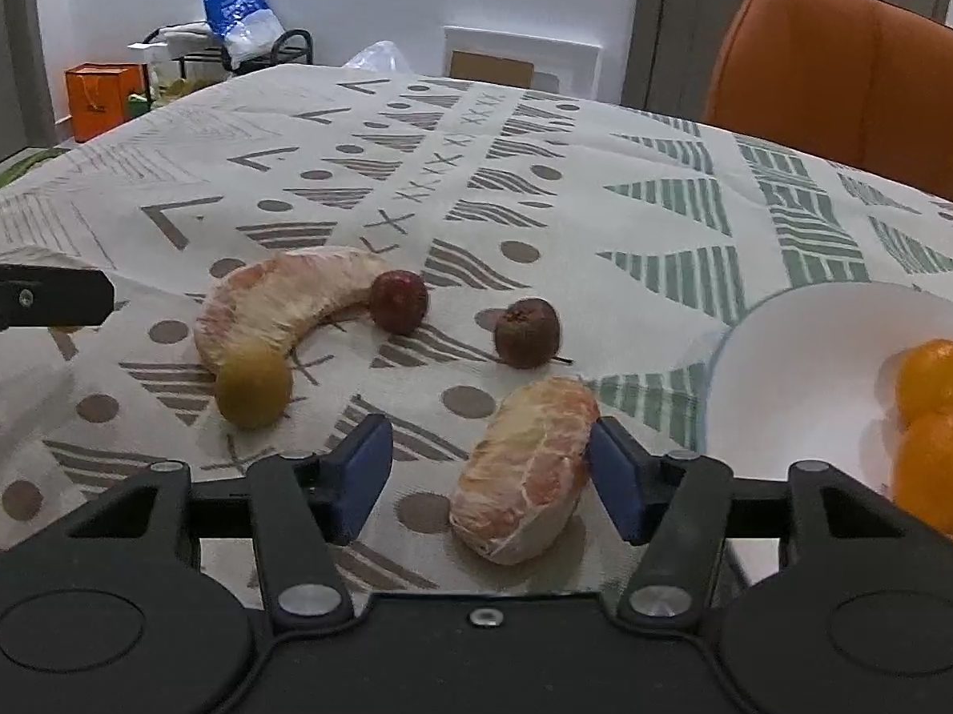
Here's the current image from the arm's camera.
the wrinkled dark brown fruit at (527,332) observed depth:
211 mm
range to the short peeled pomelo segment at (524,471):
132 mm
width of the wrinkled dark brown fruit at (527,332) in scene:
24 mm
the dark red fruit at (399,300) width (real):
23 mm
the glossy white plate vs the orange padded chair closest:
the glossy white plate
farther from camera (the dull yellow round fruit at (255,384) vs the long curved pomelo segment at (283,306)):
the long curved pomelo segment
measured distance the dull yellow round fruit at (255,384) to the glossy white plate at (791,391):
181 mm
